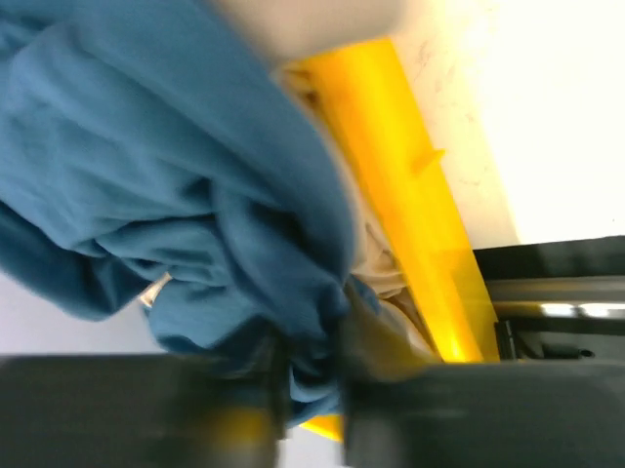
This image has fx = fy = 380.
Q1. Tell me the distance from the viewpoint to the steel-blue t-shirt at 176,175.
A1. The steel-blue t-shirt at 176,175 sits about 0.106 meters away.

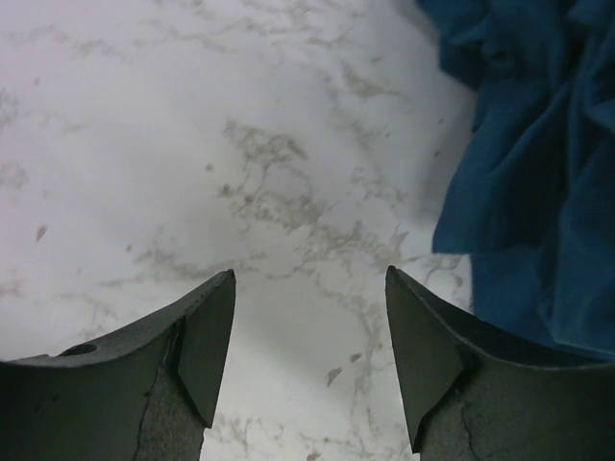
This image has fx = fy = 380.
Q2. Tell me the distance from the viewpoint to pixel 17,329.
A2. Pixel 17,329 sits about 0.262 meters away.

